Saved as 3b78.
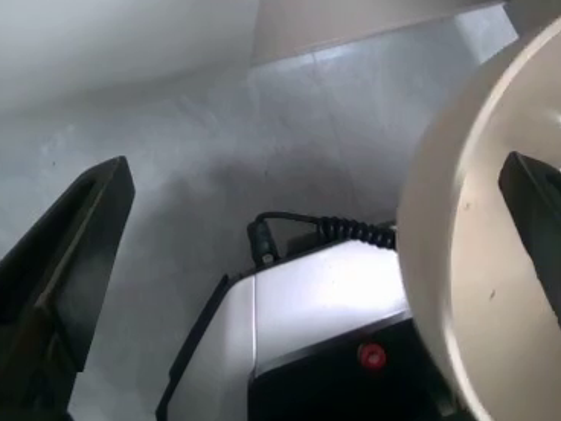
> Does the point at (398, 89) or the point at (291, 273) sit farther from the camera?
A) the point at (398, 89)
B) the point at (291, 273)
A)
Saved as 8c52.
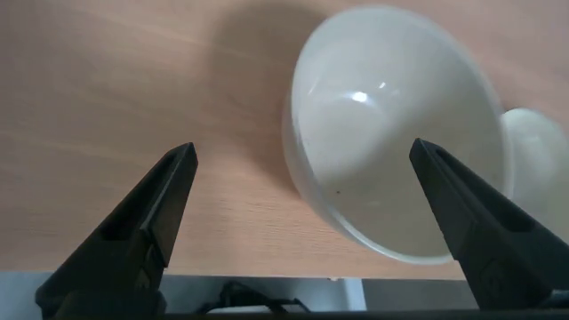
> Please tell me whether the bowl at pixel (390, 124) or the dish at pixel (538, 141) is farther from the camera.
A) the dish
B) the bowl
A)
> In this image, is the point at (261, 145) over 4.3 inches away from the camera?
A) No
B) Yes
B)
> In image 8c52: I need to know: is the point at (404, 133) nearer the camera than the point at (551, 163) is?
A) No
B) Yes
B)
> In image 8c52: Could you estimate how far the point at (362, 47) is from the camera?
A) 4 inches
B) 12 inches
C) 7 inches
C)
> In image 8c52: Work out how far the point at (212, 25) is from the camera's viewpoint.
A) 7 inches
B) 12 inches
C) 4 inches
A)
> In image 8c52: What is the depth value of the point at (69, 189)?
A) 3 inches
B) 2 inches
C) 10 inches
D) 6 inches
D)
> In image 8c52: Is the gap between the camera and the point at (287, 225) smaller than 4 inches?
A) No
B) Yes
A)
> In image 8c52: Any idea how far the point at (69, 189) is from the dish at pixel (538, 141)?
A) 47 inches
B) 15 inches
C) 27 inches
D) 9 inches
B)
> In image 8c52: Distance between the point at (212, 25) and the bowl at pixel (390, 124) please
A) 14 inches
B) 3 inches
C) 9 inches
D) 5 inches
D)
